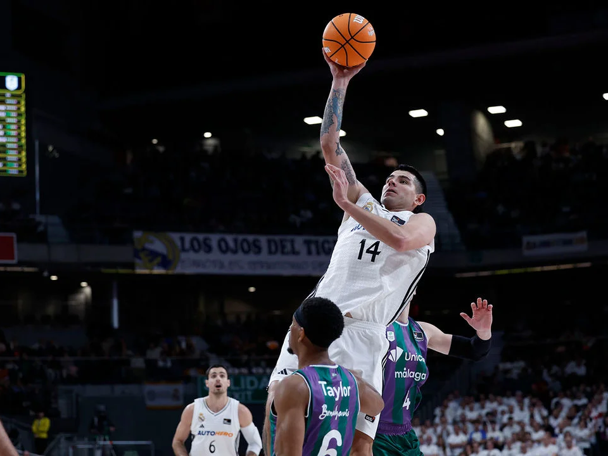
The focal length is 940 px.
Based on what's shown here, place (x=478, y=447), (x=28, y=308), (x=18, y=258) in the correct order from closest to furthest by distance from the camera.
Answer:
(x=478, y=447) < (x=18, y=258) < (x=28, y=308)

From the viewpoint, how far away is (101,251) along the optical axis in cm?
2558

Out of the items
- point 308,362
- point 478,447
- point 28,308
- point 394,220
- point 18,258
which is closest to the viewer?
point 308,362

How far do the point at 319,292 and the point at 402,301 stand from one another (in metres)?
0.56

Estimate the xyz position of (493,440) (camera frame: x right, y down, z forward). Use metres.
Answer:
(3.60, 4.05, 18.07)

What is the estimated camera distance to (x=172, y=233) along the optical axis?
25114 millimetres

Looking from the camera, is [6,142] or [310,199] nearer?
[6,142]

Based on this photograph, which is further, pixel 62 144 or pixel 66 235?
pixel 62 144

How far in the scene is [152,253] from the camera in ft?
81.6

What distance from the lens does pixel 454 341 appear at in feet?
24.0

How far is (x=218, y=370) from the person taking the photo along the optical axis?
10575mm

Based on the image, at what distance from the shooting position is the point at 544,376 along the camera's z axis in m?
22.8

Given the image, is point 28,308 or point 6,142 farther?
point 28,308

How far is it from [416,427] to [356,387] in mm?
14769

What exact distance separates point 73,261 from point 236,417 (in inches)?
614

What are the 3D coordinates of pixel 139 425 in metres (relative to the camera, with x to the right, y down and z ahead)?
(-3.61, 4.34, 20.70)

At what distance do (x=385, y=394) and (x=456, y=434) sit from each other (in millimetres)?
12030

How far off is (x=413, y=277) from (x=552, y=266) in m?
24.5

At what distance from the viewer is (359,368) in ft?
18.5

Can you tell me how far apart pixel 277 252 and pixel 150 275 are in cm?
587

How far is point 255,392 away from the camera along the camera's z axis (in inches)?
846

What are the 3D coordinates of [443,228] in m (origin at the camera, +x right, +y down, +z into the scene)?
(4.01, 0.03, 27.38)

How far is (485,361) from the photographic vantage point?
25.3 metres
